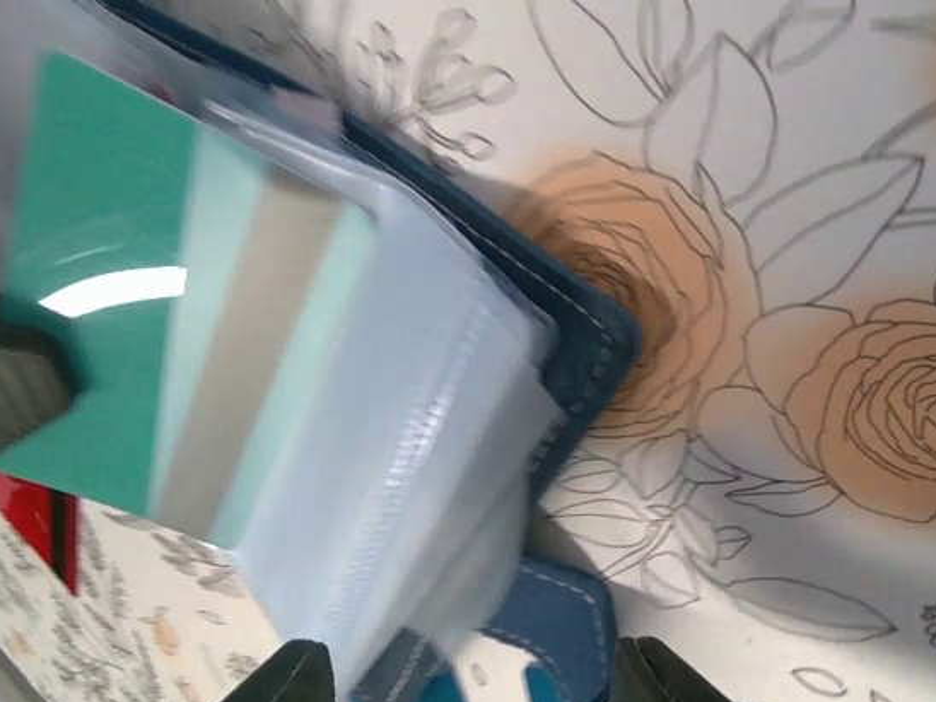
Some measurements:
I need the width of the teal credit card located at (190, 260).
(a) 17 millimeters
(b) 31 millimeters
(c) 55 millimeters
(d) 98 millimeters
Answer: c
